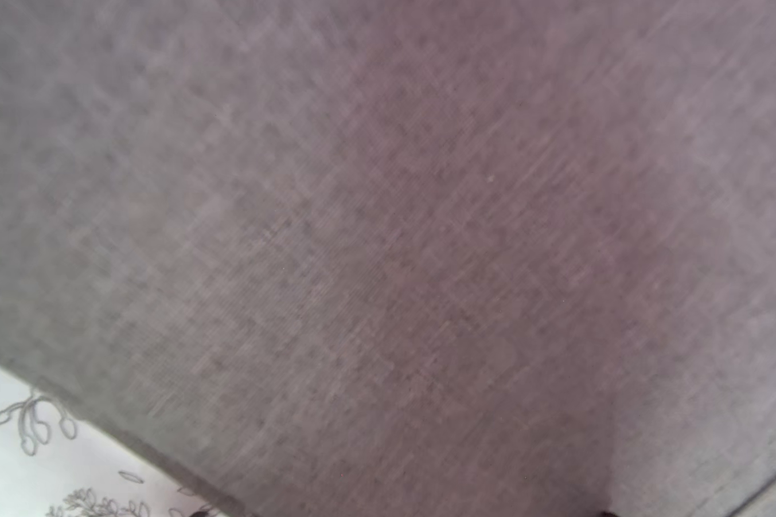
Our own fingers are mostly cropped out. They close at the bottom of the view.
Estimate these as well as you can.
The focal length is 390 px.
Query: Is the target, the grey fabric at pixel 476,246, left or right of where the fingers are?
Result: right
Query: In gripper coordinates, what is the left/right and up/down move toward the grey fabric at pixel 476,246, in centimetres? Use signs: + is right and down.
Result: [1.2, -6.3]
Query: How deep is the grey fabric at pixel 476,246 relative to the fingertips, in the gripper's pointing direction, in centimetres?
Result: 0.9
